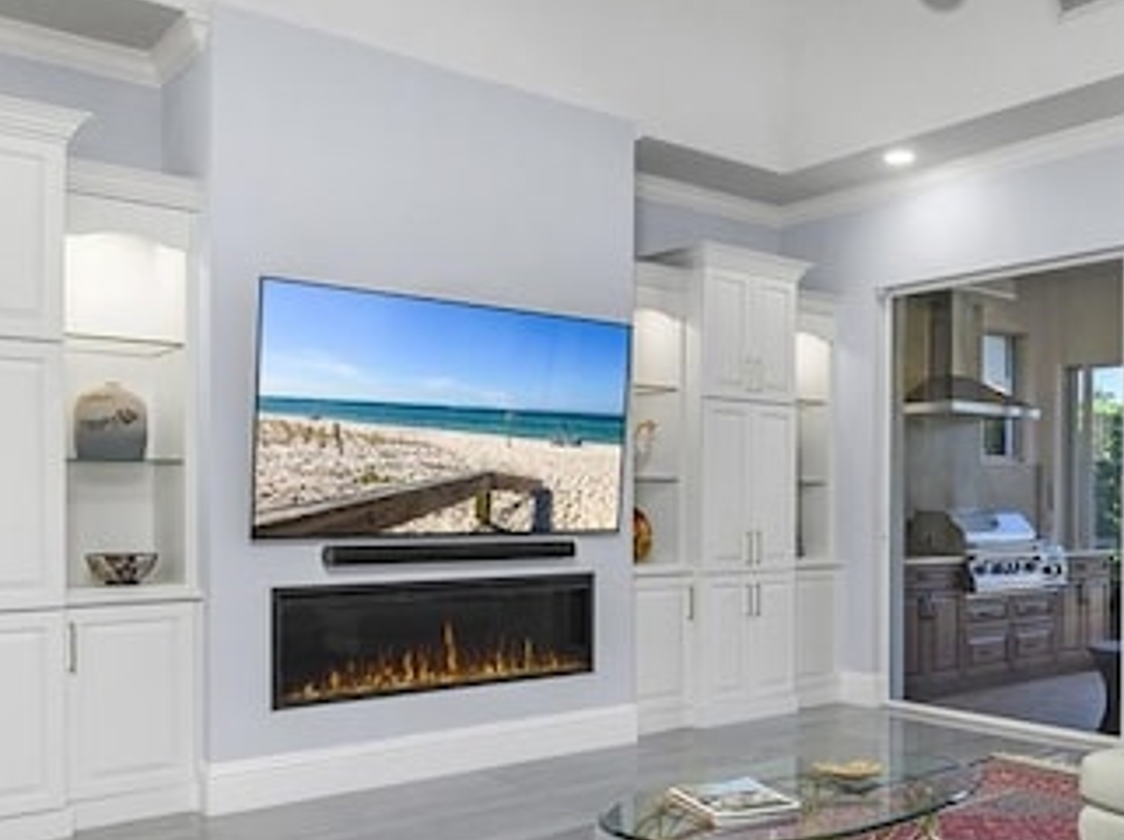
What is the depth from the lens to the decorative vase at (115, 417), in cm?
464.8
